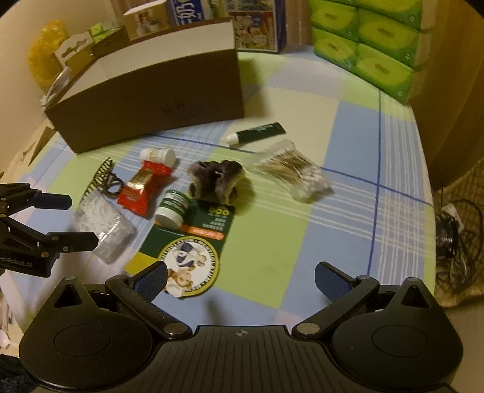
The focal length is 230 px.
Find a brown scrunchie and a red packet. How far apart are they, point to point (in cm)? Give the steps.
Brown scrunchie: pixel (210, 176), depth ≈ 23.4 cm
Red packet: pixel (136, 195), depth ≈ 24.6 cm
Difference in the image plane ≈ 9.3 cm
Depth difference = 24.6 - 23.4 = 1.2 cm
Total distance = sqrt(difference in the image plane^2 + depth difference^2) = sqrt(9.3^2 + 1.2^2) = 9.4 cm
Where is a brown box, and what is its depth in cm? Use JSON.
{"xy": [177, 77], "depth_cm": 25.4}
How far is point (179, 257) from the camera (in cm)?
21.9
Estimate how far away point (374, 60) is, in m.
0.310
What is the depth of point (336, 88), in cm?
35.5
